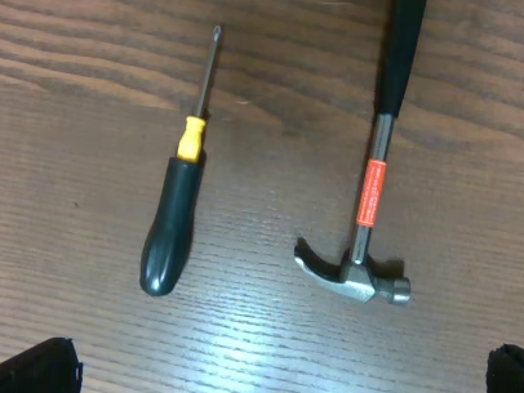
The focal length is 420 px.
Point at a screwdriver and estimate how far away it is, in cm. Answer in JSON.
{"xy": [178, 196], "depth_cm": 22.5}
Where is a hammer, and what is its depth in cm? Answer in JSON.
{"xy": [365, 230], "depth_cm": 22.7}
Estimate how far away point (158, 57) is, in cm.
23.3
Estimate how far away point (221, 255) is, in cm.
24.3
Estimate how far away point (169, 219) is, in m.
0.225
